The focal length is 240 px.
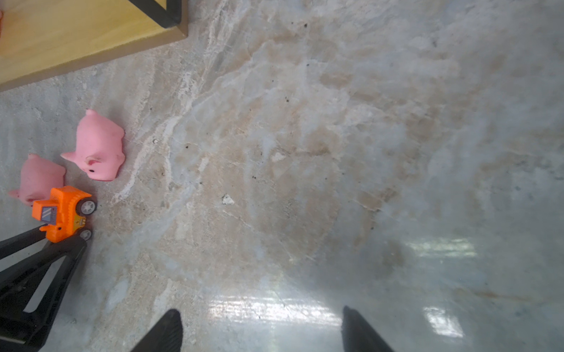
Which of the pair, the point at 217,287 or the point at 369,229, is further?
the point at 217,287

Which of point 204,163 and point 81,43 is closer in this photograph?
point 204,163

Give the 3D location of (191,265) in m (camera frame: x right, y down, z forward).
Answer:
(-0.064, 0.059, 0.162)

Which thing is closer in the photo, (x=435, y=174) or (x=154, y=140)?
(x=435, y=174)

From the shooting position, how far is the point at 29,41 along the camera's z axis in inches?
8.35

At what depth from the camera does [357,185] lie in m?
0.132

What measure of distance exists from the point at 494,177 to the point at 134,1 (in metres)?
0.200

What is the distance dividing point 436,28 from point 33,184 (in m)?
0.299

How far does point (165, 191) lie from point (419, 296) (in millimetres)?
167

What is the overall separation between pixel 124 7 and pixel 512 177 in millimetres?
256

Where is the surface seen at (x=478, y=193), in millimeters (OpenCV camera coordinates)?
(89, 8, 117)

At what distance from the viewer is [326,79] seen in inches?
5.47

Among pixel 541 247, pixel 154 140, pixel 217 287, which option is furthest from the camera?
pixel 154 140

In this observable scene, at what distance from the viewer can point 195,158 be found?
0.538 feet

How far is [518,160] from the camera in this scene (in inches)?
4.45

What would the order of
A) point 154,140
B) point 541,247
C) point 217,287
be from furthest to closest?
1. point 154,140
2. point 217,287
3. point 541,247

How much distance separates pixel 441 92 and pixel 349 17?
6.0 centimetres

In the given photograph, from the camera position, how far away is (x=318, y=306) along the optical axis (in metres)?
0.135

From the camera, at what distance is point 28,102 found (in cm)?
22.9

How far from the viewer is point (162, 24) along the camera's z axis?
153 millimetres

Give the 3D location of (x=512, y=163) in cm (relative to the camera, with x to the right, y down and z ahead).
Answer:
(10.0, -0.5, 11.4)

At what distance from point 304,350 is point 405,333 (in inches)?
2.15

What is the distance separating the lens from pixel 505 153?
11.4cm
